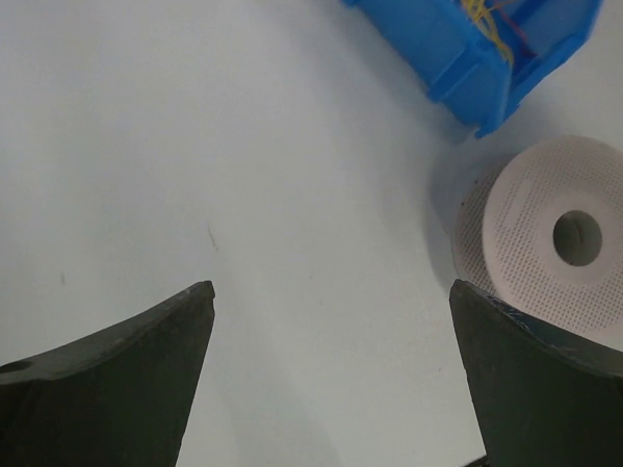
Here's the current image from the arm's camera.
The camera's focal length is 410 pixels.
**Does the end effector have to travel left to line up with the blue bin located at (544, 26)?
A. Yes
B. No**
B

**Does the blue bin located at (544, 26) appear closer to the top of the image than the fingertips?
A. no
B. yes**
B

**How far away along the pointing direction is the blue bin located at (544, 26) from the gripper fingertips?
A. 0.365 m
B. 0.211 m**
A

